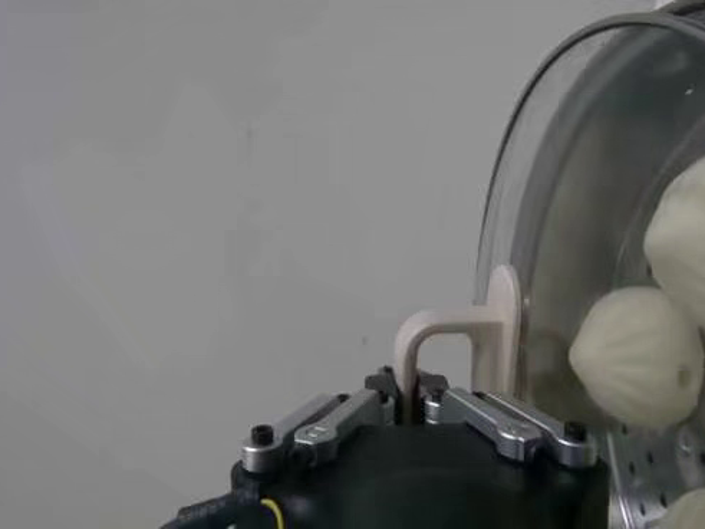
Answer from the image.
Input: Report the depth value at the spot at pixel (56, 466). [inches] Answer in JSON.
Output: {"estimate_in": 23.0}
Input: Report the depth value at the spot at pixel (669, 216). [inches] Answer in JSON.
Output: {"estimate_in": 7.1}
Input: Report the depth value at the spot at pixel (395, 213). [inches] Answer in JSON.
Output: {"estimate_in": 20.8}
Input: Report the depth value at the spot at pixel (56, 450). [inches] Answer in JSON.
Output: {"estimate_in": 22.9}
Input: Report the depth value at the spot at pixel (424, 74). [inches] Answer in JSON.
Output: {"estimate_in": 20.0}
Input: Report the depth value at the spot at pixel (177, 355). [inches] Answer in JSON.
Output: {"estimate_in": 22.0}
